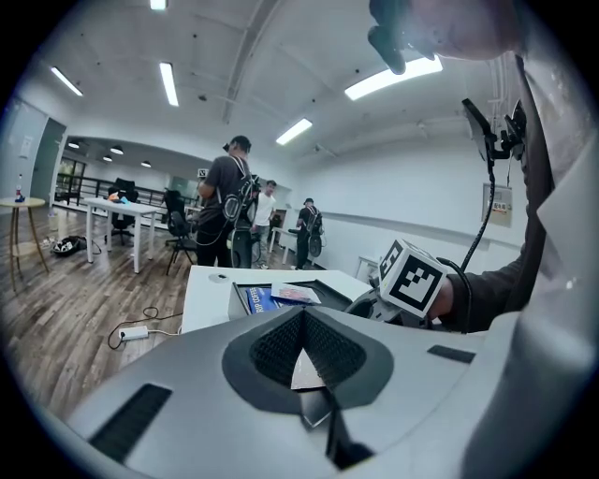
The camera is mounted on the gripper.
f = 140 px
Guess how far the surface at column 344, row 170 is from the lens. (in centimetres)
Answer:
Around 310.5 cm.
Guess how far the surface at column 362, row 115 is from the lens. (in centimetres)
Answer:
Around 203.6 cm.
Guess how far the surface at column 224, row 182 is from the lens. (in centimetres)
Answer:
Around 87.1 cm.
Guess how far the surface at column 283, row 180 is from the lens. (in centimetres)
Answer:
Around 440.2 cm.
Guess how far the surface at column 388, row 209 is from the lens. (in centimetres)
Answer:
Around 224.6 cm.
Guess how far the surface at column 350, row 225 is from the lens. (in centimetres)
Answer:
Around 290.5 cm.
